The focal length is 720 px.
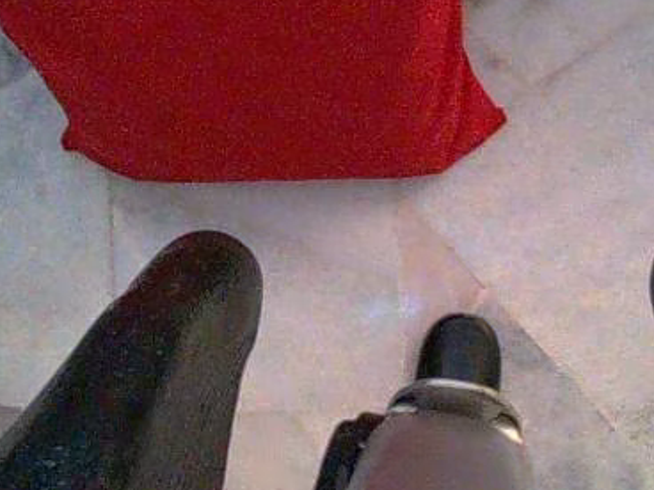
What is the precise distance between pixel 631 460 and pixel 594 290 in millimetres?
140

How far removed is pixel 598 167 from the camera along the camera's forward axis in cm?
58.3

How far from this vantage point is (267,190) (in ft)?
2.099

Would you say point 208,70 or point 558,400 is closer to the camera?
point 208,70

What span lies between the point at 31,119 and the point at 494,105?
1.417ft

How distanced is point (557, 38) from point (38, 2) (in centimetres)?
40.3

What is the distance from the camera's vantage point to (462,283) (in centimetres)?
60.3

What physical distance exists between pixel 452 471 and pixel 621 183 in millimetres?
439

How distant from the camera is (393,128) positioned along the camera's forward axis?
0.522 m

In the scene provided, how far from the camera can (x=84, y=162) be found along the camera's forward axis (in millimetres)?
675

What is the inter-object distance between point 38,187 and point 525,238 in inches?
17.74

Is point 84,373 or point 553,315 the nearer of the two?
point 84,373

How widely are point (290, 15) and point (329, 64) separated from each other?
47 millimetres

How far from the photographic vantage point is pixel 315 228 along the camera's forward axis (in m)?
0.630

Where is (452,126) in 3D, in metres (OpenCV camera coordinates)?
(0.099, -0.095, 0.561)

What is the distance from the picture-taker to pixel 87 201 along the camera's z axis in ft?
2.209

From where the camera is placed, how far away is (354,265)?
62.2 cm

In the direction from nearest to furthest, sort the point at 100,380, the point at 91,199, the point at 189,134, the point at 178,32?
the point at 100,380 → the point at 178,32 → the point at 189,134 → the point at 91,199

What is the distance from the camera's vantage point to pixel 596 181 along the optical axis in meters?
0.583

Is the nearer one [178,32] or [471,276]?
[178,32]

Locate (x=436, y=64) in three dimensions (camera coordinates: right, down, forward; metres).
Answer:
(0.074, -0.124, 0.481)

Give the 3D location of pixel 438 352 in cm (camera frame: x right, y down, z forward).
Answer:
(9.0, 8.7, 58.3)

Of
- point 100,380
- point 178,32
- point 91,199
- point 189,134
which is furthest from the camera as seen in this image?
point 91,199
